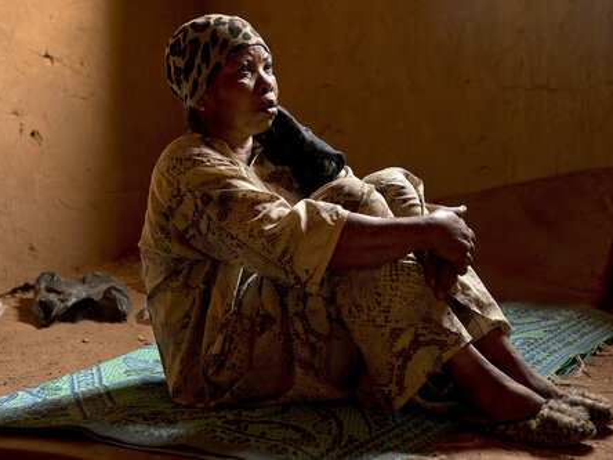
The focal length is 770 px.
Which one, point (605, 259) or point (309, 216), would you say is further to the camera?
point (605, 259)

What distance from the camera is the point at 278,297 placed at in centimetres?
215

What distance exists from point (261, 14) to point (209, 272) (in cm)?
342

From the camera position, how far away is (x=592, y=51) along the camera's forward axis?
408 cm

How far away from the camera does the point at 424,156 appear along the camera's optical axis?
464 centimetres

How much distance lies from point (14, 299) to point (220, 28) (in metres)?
2.58

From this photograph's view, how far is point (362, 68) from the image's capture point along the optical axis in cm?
483

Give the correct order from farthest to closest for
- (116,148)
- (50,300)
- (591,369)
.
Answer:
(116,148), (50,300), (591,369)

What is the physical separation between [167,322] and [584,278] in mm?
2455

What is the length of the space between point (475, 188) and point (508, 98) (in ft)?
1.73

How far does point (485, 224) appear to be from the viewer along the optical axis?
435 cm

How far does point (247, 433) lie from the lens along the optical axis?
2.01m

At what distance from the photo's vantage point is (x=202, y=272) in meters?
2.24

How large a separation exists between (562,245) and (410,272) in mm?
2302

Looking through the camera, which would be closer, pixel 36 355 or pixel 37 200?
pixel 36 355

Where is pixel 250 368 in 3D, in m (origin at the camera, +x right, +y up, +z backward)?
(-0.16, -0.39, -2.17)

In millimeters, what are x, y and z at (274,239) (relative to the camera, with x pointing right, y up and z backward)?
(-82, -24, -1937)

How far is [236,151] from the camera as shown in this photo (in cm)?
233

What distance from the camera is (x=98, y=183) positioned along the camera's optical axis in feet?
15.7

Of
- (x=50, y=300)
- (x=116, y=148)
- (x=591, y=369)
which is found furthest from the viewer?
(x=116, y=148)

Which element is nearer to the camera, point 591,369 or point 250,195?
point 250,195

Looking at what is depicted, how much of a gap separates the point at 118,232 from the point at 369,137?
1.72 meters

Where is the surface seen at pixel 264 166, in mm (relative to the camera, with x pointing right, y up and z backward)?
(-133, 200, -2428)
